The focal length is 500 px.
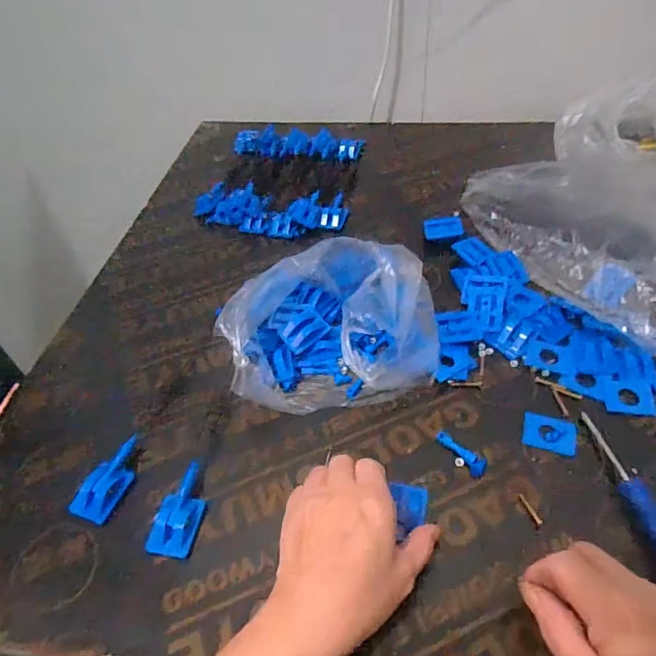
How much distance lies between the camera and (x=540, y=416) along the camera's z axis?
437mm

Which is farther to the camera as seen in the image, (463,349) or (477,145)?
(477,145)

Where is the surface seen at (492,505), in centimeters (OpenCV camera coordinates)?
(12.8, 13.8, 38.5)

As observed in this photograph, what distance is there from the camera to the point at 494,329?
1.639ft

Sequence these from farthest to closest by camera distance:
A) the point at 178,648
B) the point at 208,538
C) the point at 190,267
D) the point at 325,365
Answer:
the point at 190,267
the point at 325,365
the point at 208,538
the point at 178,648

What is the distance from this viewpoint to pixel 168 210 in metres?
0.715

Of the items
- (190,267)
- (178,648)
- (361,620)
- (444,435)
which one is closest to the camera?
(361,620)

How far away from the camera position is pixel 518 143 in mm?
735

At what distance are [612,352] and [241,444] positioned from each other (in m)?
0.349

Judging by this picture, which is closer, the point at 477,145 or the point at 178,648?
the point at 178,648

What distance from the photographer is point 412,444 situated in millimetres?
424

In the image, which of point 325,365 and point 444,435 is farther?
point 325,365

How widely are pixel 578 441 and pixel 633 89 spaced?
0.517m

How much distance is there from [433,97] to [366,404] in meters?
0.616

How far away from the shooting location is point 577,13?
27.84 inches

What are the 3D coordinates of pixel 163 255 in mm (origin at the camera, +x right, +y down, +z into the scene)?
(-213, -94, 642)

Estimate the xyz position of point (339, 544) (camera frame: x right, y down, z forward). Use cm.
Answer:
(0.7, 13.2, 30.2)

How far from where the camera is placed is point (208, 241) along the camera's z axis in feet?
2.146

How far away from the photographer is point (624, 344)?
0.464m

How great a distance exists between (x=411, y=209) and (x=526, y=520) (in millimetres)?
426

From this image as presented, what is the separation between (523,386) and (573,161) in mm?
304

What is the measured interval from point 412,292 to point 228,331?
20.0 centimetres

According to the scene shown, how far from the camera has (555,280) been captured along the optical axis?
1.820ft
